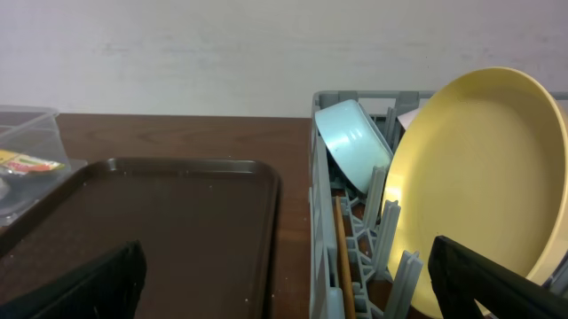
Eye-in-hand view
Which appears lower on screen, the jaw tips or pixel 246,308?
Pixel 246,308
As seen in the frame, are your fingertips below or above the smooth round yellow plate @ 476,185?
Below
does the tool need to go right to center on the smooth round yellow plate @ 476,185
Yes
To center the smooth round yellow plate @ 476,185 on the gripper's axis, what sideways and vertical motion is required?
Right by 6.0 inches and down by 1.7 inches
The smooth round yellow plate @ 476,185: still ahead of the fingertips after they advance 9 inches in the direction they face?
No
